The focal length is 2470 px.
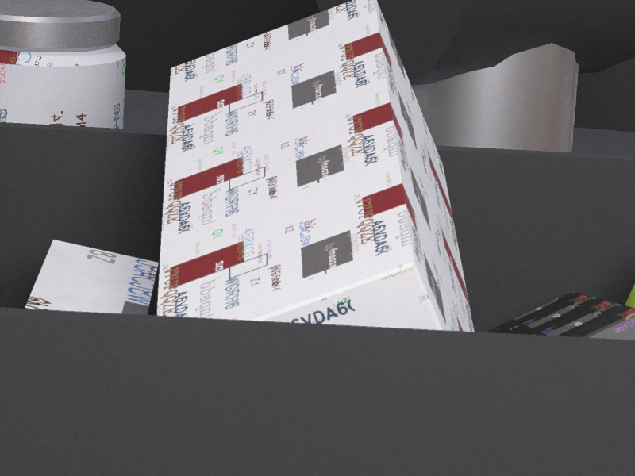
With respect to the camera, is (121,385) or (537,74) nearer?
(121,385)

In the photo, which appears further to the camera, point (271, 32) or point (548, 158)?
point (548, 158)

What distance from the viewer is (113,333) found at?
1.989 feet

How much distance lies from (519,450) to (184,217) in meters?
0.13

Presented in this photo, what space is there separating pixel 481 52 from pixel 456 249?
254mm

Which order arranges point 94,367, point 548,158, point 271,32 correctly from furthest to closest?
point 548,158
point 271,32
point 94,367

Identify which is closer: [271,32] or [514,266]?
[271,32]

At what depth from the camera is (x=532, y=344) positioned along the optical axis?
0.61 meters

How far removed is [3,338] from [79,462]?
0.04 m

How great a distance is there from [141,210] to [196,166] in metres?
0.13

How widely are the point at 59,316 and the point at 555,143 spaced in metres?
0.46

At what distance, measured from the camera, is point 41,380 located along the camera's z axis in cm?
60.9

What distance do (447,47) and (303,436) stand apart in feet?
1.30

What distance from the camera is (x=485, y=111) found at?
3.334 feet

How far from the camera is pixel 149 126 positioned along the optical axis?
60.20 inches

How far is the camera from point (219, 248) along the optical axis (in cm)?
67.1

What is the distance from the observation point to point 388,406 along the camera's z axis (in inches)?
24.06

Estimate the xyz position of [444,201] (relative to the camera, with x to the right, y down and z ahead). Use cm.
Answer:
(4.0, -1.1, 77.7)

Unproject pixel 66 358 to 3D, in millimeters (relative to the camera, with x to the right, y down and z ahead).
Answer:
(-62, 30, 607)

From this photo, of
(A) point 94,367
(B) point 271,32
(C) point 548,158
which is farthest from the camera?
(C) point 548,158

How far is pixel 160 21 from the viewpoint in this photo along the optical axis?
1645 mm

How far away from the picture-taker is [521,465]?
61.5 cm

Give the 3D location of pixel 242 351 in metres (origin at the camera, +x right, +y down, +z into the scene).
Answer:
(-0.018, 0.028, 0.608)
